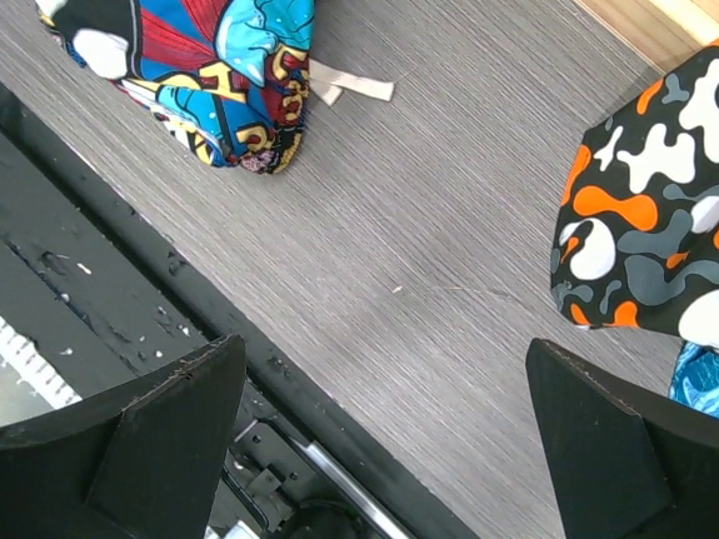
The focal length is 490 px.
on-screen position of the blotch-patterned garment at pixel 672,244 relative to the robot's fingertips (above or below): above
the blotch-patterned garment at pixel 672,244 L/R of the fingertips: right
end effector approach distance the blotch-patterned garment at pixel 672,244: 147 mm
